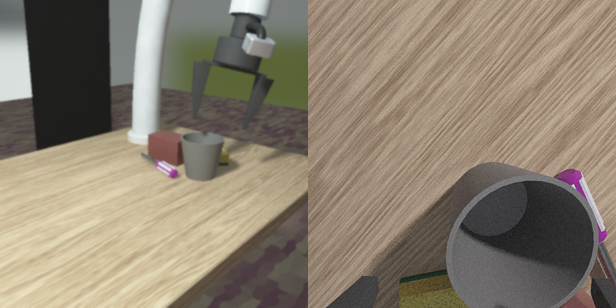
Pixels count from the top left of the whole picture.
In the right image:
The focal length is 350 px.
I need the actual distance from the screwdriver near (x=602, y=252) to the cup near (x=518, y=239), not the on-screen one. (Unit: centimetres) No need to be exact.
7
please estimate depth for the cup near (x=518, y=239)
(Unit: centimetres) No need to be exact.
25
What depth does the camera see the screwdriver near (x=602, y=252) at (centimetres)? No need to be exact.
27
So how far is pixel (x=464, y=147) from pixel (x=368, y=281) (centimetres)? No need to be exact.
12
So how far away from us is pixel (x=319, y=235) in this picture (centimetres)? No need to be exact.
24
